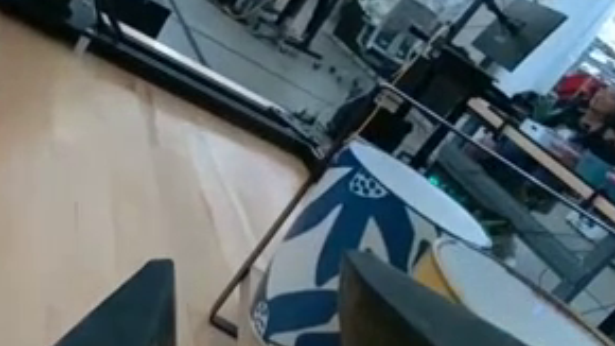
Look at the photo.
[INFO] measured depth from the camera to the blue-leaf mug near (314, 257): 35.0 cm
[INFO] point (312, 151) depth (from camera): 87.8 cm
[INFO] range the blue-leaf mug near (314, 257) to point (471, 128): 377.0 cm
